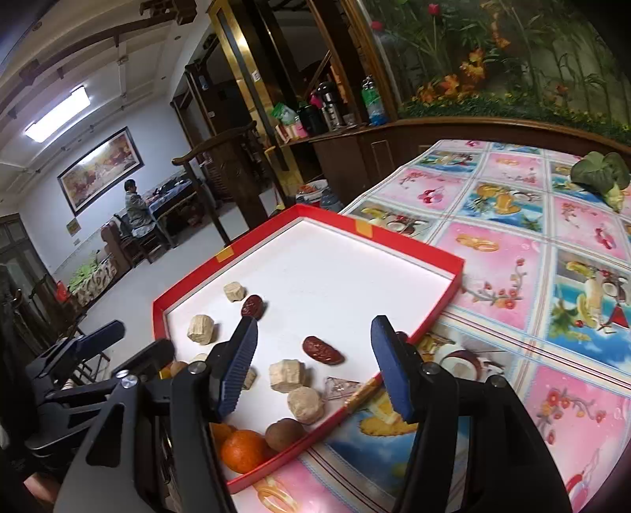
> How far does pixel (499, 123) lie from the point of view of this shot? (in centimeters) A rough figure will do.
Roughly 73 centimeters.
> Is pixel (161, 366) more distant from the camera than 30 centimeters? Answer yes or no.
No
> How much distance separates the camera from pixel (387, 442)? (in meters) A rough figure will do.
Roughly 0.11 meters from the viewpoint.
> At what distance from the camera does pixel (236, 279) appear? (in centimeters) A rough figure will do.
Pixel (236, 279) sits about 30 centimeters away.
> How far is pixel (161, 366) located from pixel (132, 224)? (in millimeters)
Somewhere around 3811 millimeters.
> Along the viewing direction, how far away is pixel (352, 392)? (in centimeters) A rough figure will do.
About 13 centimeters.
